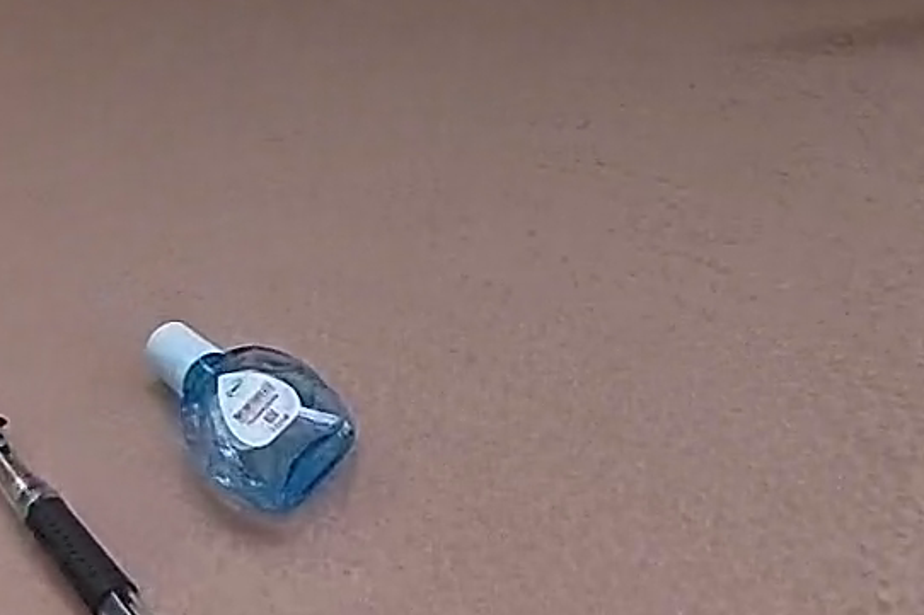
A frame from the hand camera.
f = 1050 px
The small blue eye-drop bottle sits 0.205 metres from the camera.
Measured across, the small blue eye-drop bottle comes to 0.029 metres.
